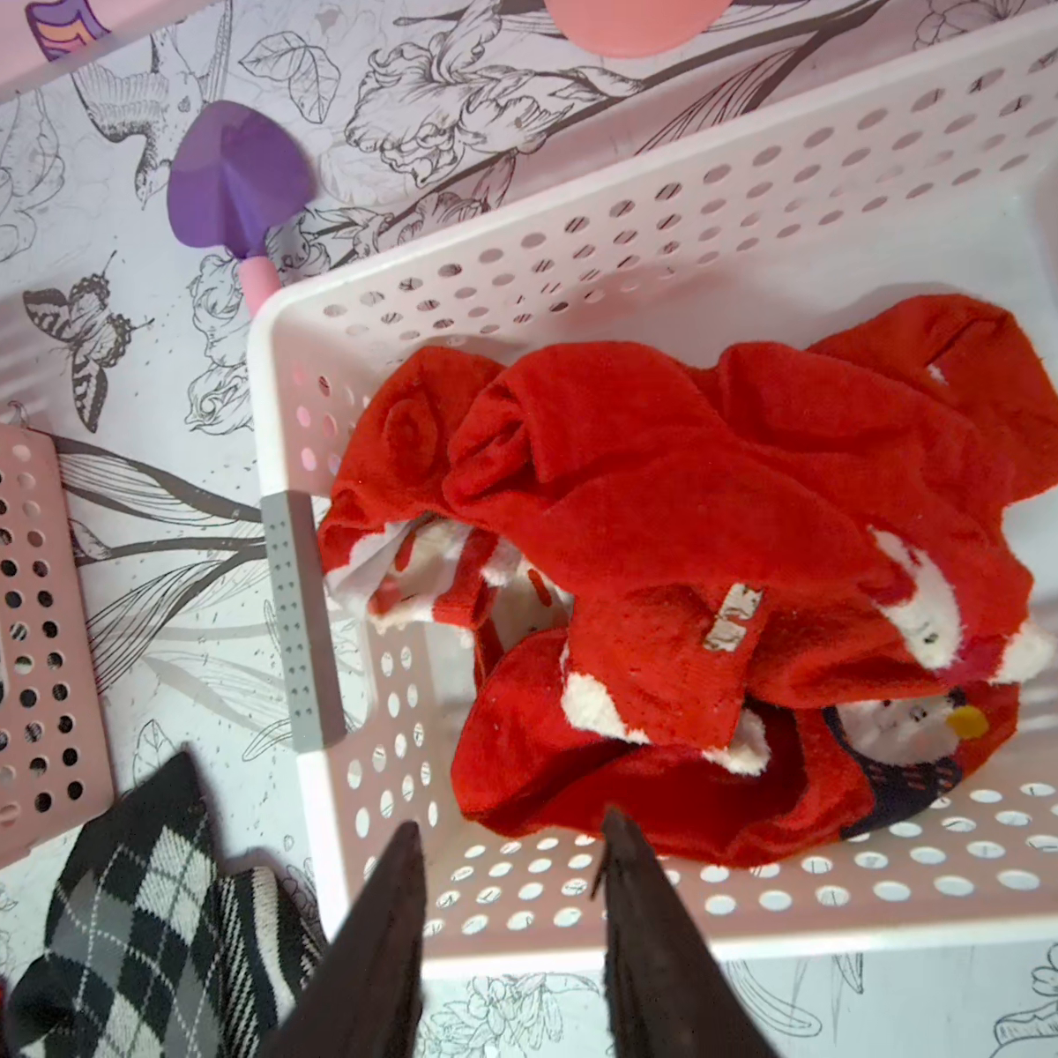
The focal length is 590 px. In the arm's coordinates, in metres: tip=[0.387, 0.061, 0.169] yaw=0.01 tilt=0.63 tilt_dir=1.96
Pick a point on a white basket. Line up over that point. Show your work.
White basket: at (780, 219)
Going straight down, the gripper lands at: (596, 725)
Offset right in the image ≈ 0.065 m
Offset up in the image ≈ 0.166 m
Image right, in the arm's axes = (cos(yaw), sin(yaw)) = (cos(0.01), sin(0.01)) = (1.000, 0.010)
Image up, in the arm's axes = (-sin(yaw), cos(yaw)) = (-0.010, 1.000)
Move = offset right * image right + offset up * image up = 0.065 * (1.000, 0.010) + 0.166 * (-0.010, 1.000) = (0.063, 0.167) m
Goal = tip + move = (0.387, 0.061) + (0.063, 0.167) = (0.450, 0.228) m
Length of the move = sqrt(0.063^2 + 0.167^2) = 0.178 m
Lined up before moving (within 0.02 m)? 0.178 >= 0.02, so no
